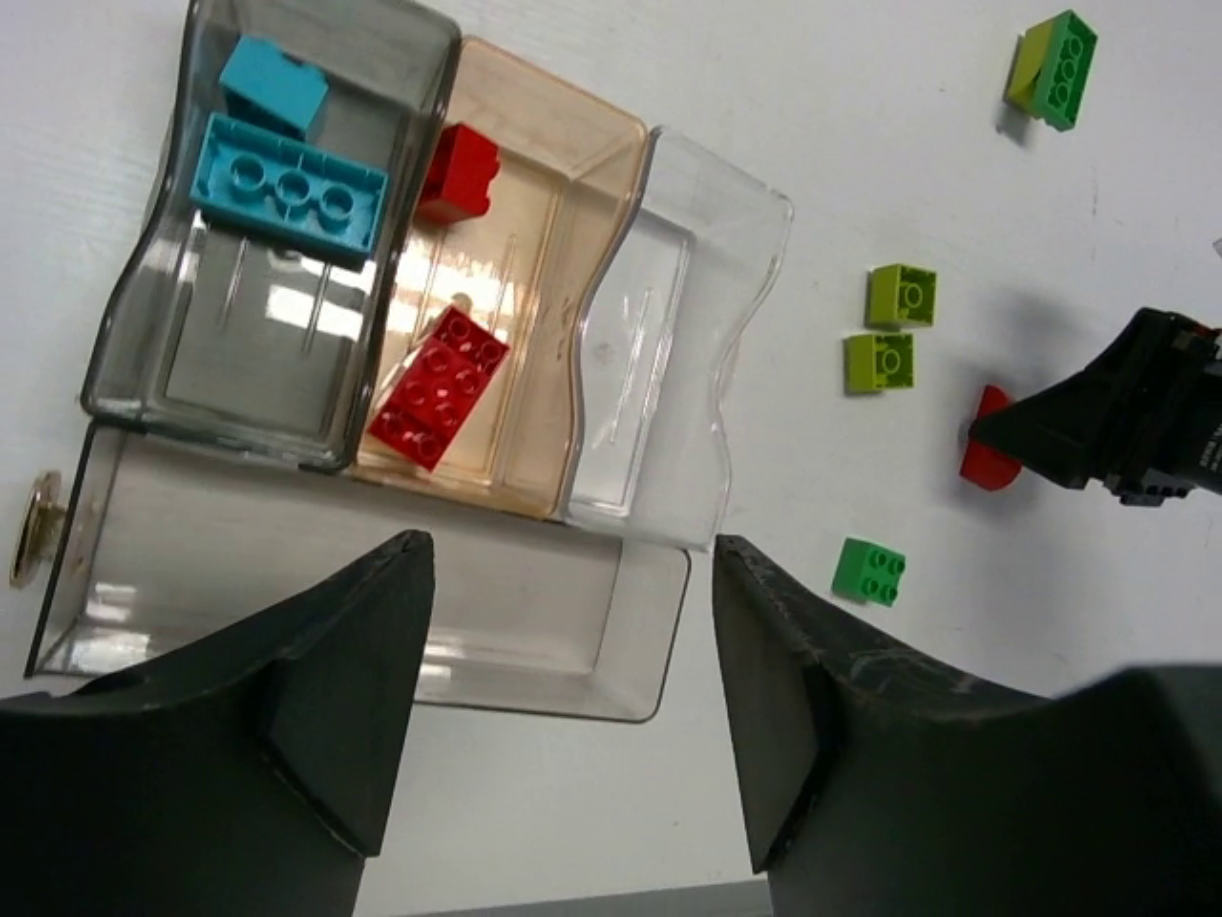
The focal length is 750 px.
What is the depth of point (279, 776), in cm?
7.9
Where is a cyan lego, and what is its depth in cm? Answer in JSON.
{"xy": [264, 182], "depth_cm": 27.1}
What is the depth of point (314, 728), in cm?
8.9
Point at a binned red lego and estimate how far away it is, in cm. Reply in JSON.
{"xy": [447, 377], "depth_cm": 31.0}
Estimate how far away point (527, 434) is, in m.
0.348
